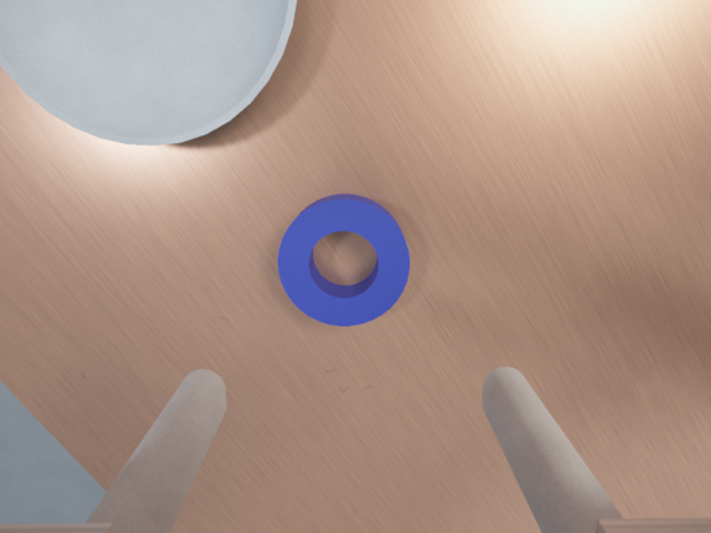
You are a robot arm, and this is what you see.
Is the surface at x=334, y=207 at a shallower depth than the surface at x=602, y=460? Yes
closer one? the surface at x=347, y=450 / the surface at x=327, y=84 The nearer one is the surface at x=327, y=84.
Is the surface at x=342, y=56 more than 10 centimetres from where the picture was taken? Yes
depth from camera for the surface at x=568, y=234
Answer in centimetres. Depth: 22.5 centimetres.
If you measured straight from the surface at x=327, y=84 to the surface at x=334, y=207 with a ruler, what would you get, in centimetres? Best guess: 5.6 centimetres.
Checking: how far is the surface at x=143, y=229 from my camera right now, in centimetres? 22.8 centimetres from the camera.
